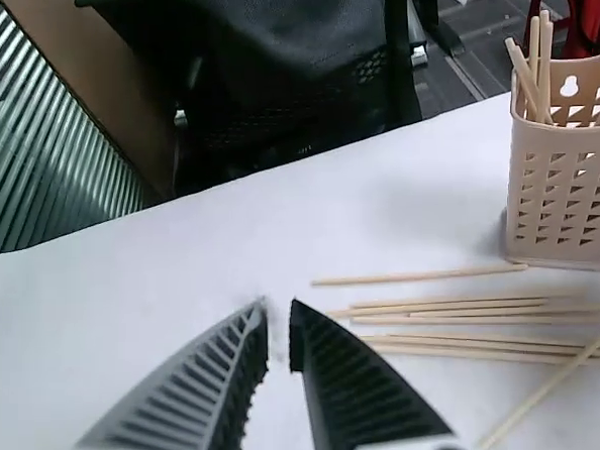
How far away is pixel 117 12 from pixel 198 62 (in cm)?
15.2

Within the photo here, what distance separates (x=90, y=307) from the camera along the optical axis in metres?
0.51

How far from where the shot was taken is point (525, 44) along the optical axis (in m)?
1.66

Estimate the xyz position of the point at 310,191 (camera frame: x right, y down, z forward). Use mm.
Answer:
(12, -40, 534)

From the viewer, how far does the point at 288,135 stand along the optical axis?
958 mm

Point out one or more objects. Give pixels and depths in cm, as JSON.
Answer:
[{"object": "dark chair", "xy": [273, 75], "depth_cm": 82.7}]

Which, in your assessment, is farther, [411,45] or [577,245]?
[411,45]

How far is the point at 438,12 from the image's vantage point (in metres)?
2.08

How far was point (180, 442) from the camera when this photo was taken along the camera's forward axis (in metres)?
0.08

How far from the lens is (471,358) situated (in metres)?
0.36

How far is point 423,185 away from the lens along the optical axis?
19.43 inches

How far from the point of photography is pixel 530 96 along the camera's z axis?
33.3 cm

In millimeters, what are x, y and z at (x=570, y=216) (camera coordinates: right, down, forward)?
(206, -7, 352)

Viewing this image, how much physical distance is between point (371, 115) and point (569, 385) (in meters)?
0.70

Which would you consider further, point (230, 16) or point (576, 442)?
point (230, 16)

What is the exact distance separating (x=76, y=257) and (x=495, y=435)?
495 millimetres

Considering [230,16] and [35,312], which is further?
[230,16]

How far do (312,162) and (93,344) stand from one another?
32.0cm
